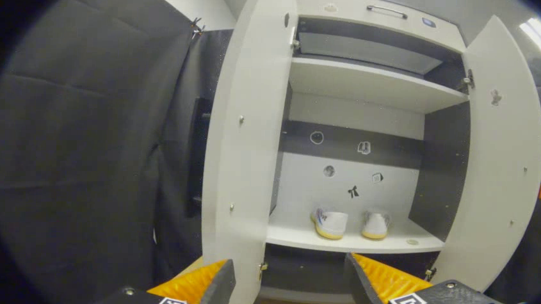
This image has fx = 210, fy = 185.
How far off is the point at (234,95) from whoever took this picture?
approximately 18.8 centimeters
Estimate how far from the lens the cabinet shelf at (352,240) is.
approximately 45.4 centimeters
Distance from camera to the point at (321,236): does it exceed 90 centimeters? Write 1 for yes and 0 for no.
0
How far would I have to move to get from the cabinet shelf at (352,240) to the point at (321,236) in a straight line?
approximately 8.5 centimeters
What is the true 3D distance from the point at (314,39) to the point at (384,188)?
approximately 63.7 centimeters
Along the viewing direction, how far away is the point at (456,183)?
approximately 38.6 centimeters
What distance separates the point at (456,183) from the point at (283,239)?
approximately 50.9 centimeters
i need the depth for the point at (283,239)
approximately 45.4 centimeters
